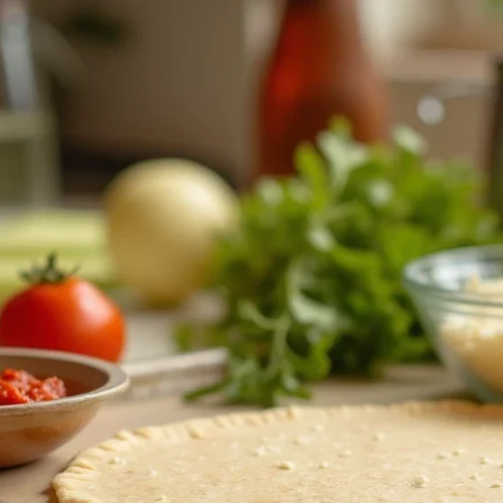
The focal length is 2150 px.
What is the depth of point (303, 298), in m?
1.079
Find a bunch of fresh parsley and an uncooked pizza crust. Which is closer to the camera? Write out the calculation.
Bunch of fresh parsley: pixel (334, 265), depth ≈ 110.0 cm
Uncooked pizza crust: pixel (415, 488), depth ≈ 84.5 cm
Comparison: 84.5 < 110.0
Closer to the camera: uncooked pizza crust
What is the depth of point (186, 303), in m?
1.304
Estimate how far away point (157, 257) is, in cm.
124.6
